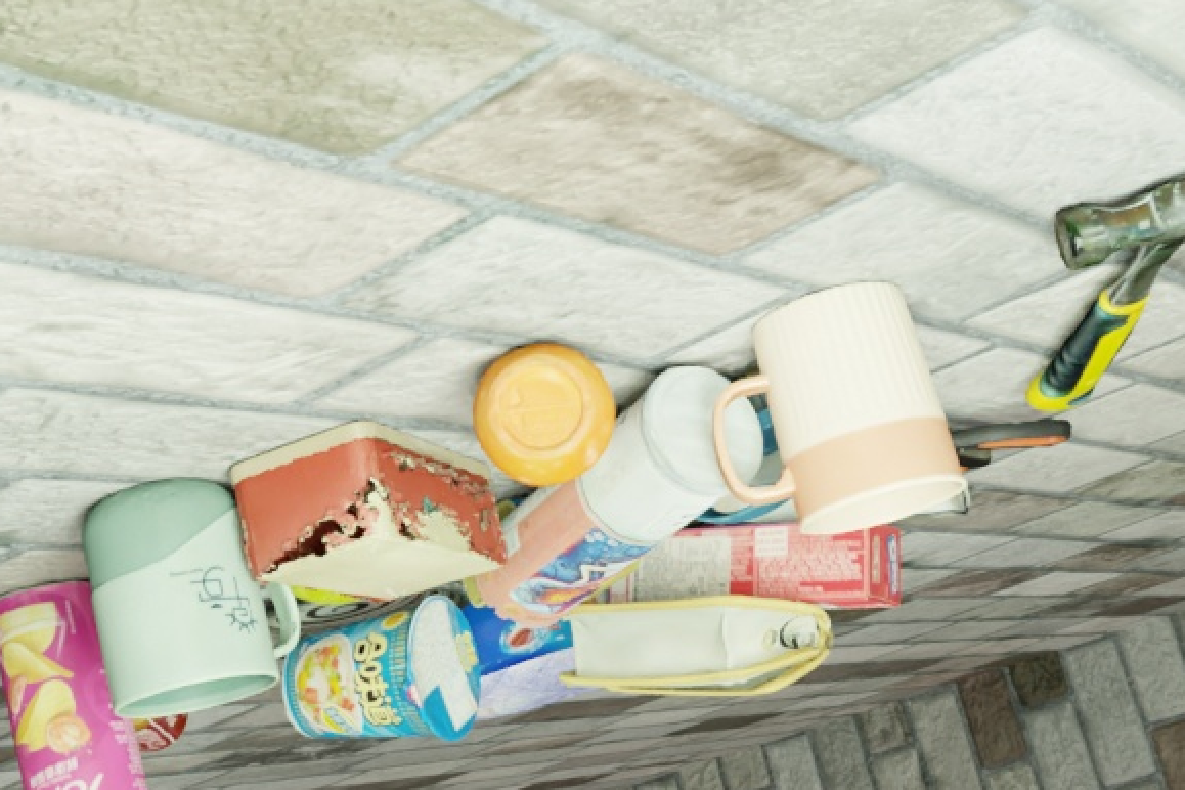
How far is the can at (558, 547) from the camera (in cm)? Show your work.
Edges: (571, 482), (478, 604)
Actual size across the view ≈ 9.8 cm
Apparent size = sqrt((571 - 478)^2 + (604 - 482)^2) = 153 px
Focal length ≈ 1880 px
Distance from the camera = focal length * actual size / apparent size = 1880 * 9.8 / 153 = 120.4 cm
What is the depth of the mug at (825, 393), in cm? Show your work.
Edges: (791, 300), (866, 529)
Actual size across the view ≈ 11.9 cm
Apparent size = sqrt((866 - 791)^2 + (529 - 300)^2) = 241 px
Distance from the camera = focal length * actual size / apparent size = 1880 * 11.9 / 241 = 92.8 cm
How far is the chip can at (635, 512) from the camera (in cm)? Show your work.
Edges: (506, 619), (744, 398)
Actual size across the view ≈ 17.9 cm
Apparent size = sqrt((744 - 506)^2 + (619 - 398)^2) = 325 px
Distance from the camera = focal length * actual size / apparent size = 1880 * 17.9 / 325 = 103.5 cm
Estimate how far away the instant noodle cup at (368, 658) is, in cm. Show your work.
Edges: (282, 672), (479, 672)
Actual size across the view ≈ 13.3 cm
Apparent size = 479 - 282 = 197 px
Distance from the camera = focal length * actual size / apparent size = 1880 * 13.3 / 197 = 126.9 cm
